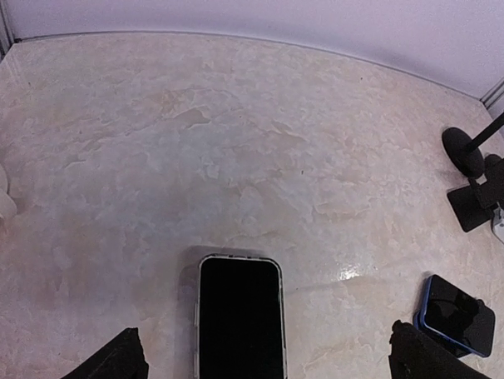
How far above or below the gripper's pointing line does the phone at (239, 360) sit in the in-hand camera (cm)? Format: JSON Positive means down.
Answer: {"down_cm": 12.1}
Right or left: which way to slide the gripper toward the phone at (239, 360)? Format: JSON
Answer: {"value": "left"}
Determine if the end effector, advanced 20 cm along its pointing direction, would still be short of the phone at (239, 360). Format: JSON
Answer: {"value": false}
